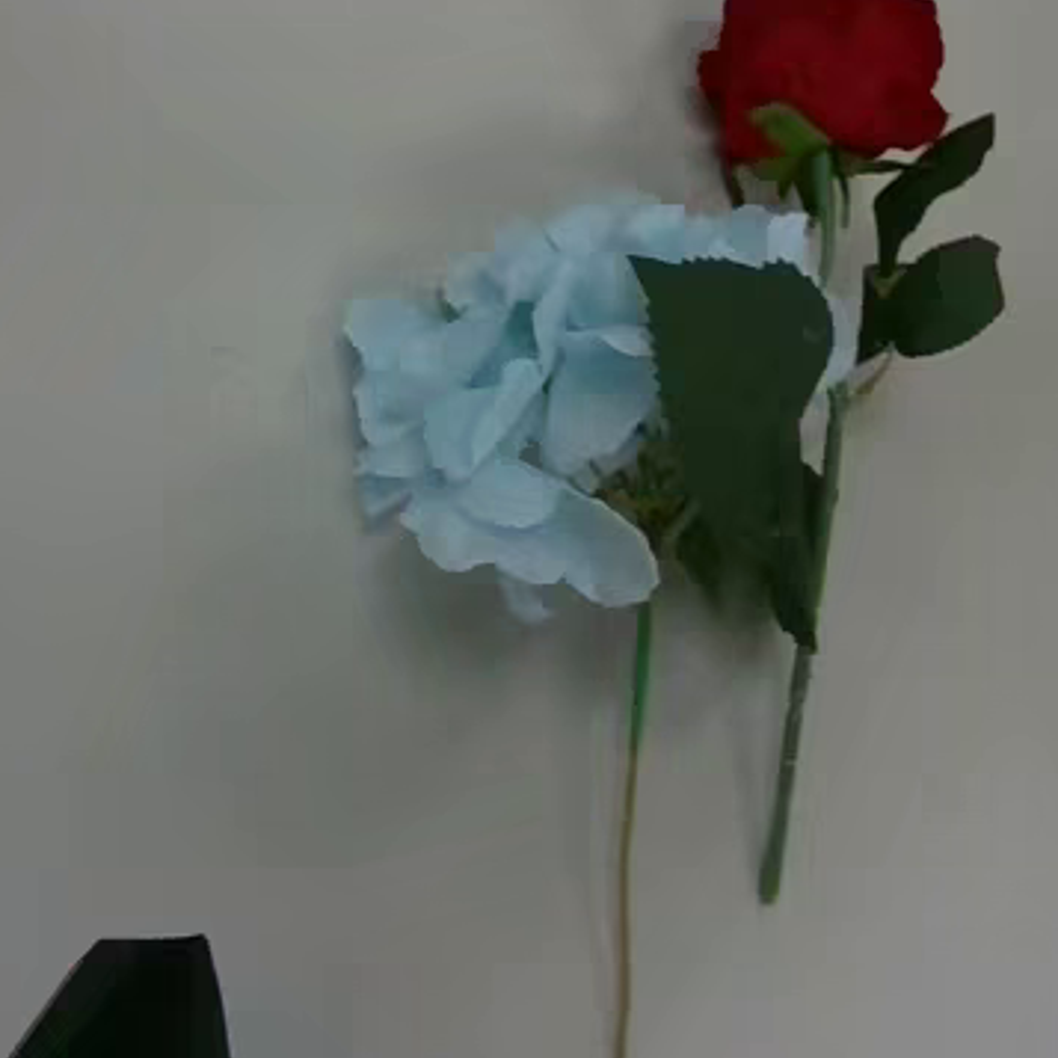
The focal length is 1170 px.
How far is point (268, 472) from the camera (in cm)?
28.5
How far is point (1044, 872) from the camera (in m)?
0.502
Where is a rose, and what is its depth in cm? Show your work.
Position in the image: (831, 66)
Edge pixels: (697, 73), (942, 55)
Size in pixels = √((942 − 697)² + (73 − 55)²) = 246 px
Actual size ≈ 8.4 cm
Depth = focal length × actual size ÷ size in pixels = 1170 × 8.4 ÷ 246 = 40.0 cm
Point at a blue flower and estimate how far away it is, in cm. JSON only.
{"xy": [537, 413], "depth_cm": 28.3}
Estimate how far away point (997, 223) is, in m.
0.555
